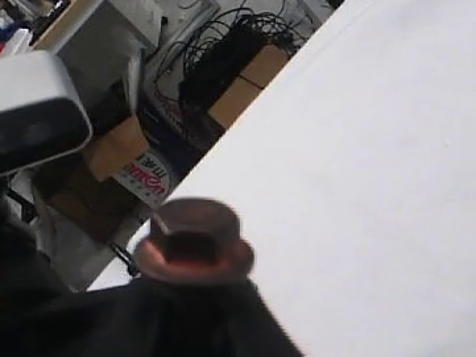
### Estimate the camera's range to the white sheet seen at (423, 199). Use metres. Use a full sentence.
Along the camera's viewing axis, the white sheet seen at (423, 199) is 0.48 metres out.

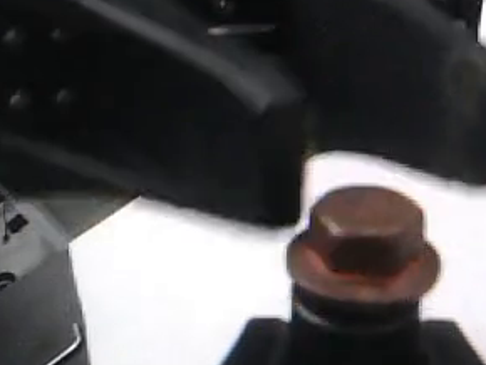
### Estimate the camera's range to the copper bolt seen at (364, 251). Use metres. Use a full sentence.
Along the camera's viewing axis, the copper bolt seen at (364, 251) is 0.10 metres out.

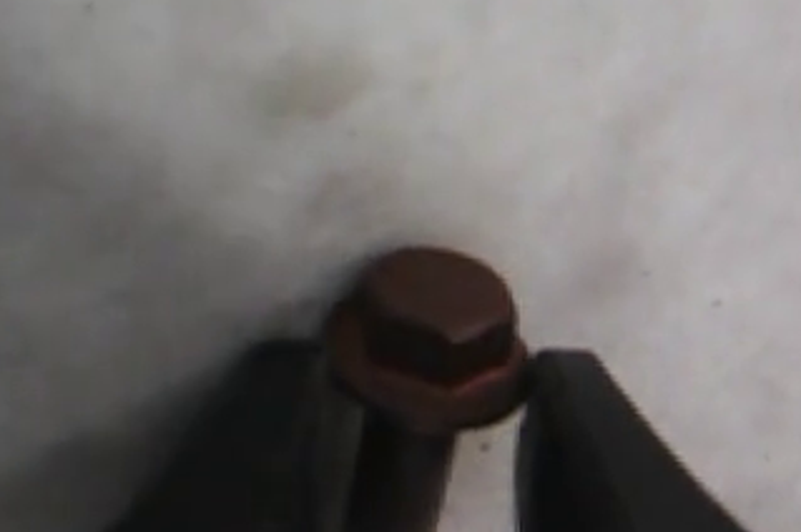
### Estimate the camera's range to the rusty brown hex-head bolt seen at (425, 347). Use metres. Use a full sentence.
Along the camera's viewing axis, the rusty brown hex-head bolt seen at (425, 347) is 0.11 metres out.

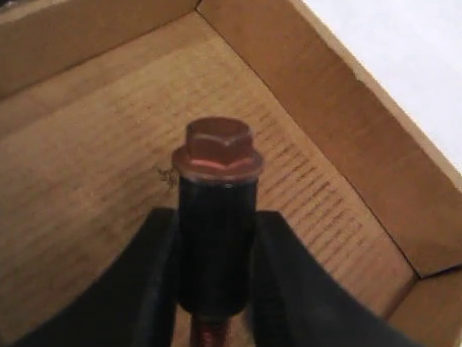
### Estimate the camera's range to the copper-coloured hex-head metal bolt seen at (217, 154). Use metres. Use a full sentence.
Along the camera's viewing axis, the copper-coloured hex-head metal bolt seen at (217, 154) is 0.10 metres out.

